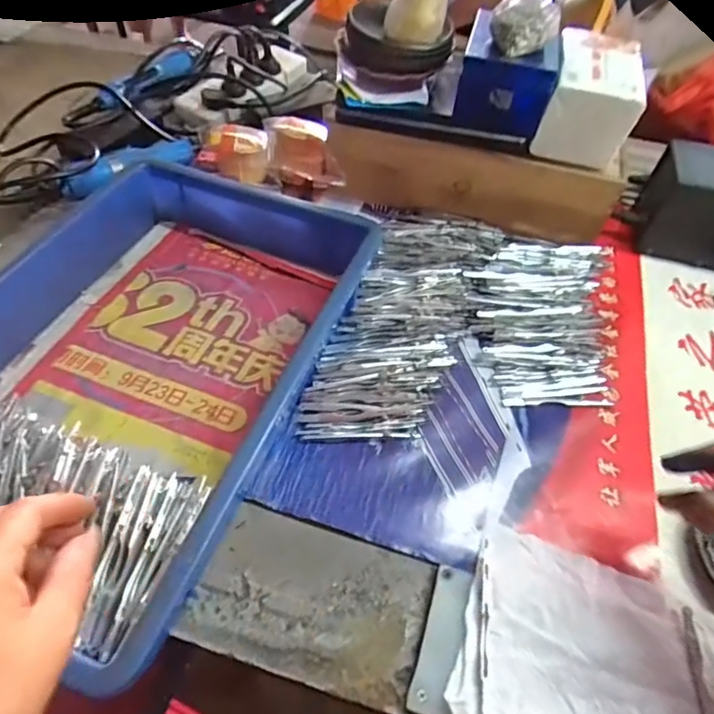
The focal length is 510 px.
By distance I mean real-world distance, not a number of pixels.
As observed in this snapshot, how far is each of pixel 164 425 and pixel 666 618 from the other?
16.23 inches

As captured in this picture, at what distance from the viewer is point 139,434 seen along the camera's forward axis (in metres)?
0.432

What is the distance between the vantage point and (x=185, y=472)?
419 mm

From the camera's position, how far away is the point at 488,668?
0.335 meters

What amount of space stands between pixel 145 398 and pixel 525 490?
13.38 inches

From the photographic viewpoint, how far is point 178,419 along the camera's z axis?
17.53 inches

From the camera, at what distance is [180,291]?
0.542m

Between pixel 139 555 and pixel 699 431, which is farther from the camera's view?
pixel 699 431

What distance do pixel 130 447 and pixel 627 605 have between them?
39.9cm

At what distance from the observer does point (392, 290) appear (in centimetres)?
54.1

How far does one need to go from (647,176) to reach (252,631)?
2.311ft

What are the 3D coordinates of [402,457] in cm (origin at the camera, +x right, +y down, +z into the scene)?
(4.0, 8.7, 44.2)

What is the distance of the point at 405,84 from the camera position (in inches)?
23.16

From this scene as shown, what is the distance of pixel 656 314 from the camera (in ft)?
1.924

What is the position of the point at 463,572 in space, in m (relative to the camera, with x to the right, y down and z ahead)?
(0.078, 0.157, 0.375)

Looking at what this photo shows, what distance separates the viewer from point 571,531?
0.417 m

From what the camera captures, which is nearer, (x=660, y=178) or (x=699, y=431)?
(x=699, y=431)

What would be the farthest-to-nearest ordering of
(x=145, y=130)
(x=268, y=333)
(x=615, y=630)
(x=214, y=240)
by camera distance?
(x=145, y=130) → (x=214, y=240) → (x=268, y=333) → (x=615, y=630)

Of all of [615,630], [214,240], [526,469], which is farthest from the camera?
[214,240]

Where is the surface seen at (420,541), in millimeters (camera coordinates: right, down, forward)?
(49, 141, 393)

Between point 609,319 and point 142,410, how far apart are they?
0.491m

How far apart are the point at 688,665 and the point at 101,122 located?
2.716ft

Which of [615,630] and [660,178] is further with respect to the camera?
[660,178]
